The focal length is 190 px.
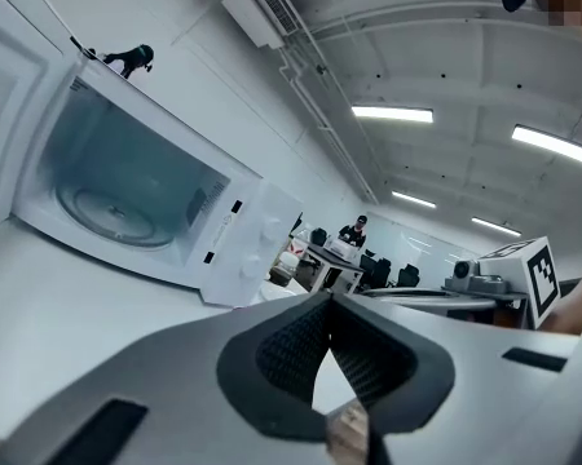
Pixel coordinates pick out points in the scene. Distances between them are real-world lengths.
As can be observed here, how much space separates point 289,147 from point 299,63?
1.525m

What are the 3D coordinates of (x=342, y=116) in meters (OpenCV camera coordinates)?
(0.971, -2.334, 3.406)

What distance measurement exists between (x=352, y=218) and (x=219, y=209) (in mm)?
5547

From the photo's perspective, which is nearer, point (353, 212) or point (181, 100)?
point (181, 100)

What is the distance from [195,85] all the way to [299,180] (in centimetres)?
255.7

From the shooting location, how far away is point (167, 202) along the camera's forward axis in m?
0.467

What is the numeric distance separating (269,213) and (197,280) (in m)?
0.177

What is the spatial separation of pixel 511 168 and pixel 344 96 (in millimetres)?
3407

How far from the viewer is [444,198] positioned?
427.7 cm

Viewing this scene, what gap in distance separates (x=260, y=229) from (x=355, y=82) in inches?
145.86

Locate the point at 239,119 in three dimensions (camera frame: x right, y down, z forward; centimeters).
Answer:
(-83.9, -169.3, 270.3)

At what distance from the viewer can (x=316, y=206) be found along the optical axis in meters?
4.716

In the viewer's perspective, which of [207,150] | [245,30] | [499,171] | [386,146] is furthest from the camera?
[386,146]

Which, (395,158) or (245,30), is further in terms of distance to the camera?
(395,158)

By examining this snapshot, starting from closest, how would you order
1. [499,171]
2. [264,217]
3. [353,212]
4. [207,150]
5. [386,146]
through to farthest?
[207,150] → [264,217] → [499,171] → [386,146] → [353,212]

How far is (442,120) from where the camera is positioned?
7.522 feet

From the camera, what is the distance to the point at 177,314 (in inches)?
11.39

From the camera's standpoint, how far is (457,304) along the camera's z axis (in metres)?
0.112

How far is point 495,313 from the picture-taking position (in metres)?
0.102

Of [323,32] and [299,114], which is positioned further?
[299,114]

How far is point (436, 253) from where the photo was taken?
4.258m

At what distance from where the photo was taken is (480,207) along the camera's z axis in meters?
3.675

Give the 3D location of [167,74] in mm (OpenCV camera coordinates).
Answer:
(-1606, -1816, 1785)
